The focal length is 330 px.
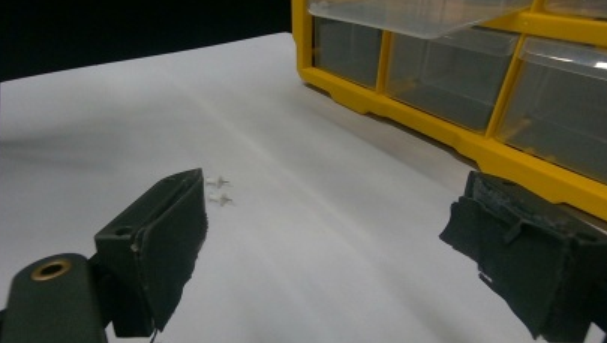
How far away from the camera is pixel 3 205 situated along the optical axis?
0.253 meters

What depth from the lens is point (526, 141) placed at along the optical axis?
246 mm

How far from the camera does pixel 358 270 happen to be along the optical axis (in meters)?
0.195

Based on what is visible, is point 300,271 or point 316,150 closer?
point 300,271

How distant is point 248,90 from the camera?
43.0 cm

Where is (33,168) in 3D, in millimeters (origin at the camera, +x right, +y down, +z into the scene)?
(-248, -3, 293)

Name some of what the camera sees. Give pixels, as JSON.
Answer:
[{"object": "pulled-out clear drawer", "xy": [423, 9]}]

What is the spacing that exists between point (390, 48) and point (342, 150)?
4.39 inches

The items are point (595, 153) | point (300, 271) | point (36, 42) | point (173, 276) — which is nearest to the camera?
point (173, 276)

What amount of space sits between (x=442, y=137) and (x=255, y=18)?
670mm

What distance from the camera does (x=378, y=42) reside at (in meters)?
0.326

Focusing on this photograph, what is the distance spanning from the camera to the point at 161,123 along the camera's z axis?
0.360 meters

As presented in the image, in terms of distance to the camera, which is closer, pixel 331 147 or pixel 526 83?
pixel 526 83

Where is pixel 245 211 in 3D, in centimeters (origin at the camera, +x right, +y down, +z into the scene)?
(-4.3, 3.0, 23.9)

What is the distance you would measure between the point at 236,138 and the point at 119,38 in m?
0.647

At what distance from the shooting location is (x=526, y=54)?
21.8 cm

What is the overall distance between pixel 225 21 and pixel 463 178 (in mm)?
731

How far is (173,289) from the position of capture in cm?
7.6
